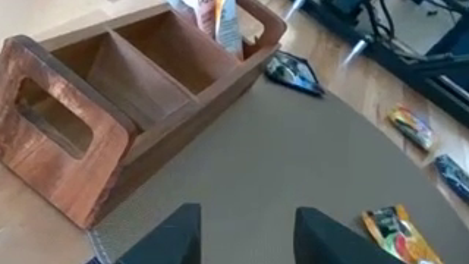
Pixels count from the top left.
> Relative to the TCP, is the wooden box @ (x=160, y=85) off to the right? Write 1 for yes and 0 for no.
0
